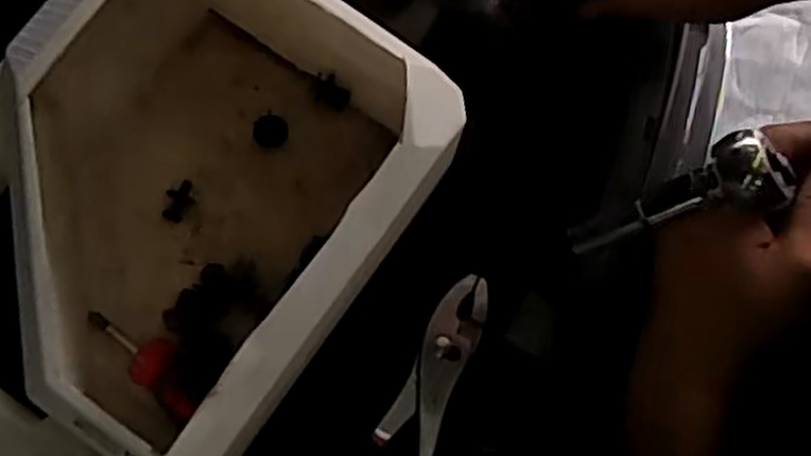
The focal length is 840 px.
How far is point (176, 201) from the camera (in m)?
0.469
